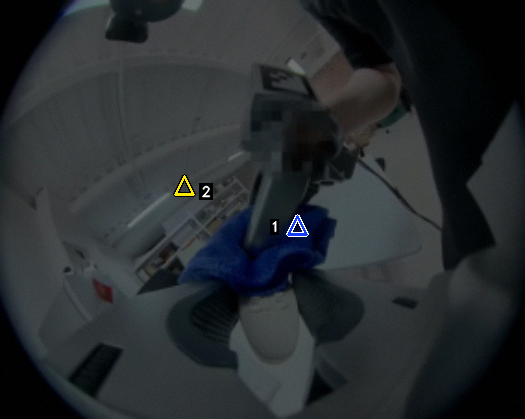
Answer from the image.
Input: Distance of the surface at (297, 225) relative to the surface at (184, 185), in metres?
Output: about 3.97m
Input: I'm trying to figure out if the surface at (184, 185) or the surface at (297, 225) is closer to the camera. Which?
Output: the surface at (297, 225)
